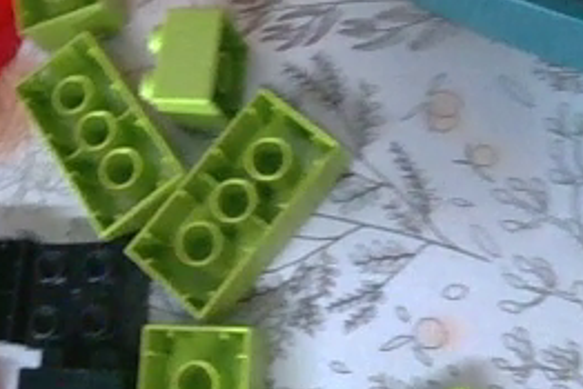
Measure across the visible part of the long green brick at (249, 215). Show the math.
True size ≈ 3.5 cm
Edge pixels: (194, 169), (283, 243)
Apparent size = sqrt((283 - 194)^2 + (243 - 169)^2) = 116 px
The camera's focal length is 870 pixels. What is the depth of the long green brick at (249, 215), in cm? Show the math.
Depth = focal length * true size / apparent size = 870 * 3.5 / 116 = 26.2 cm
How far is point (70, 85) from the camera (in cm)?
28.6
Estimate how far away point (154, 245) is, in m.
0.26
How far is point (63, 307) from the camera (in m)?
0.26
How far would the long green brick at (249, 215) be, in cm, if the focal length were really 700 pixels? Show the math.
Depth = focal length * true size / apparent size = 700 * 3.5 / 116 = 21.1 cm
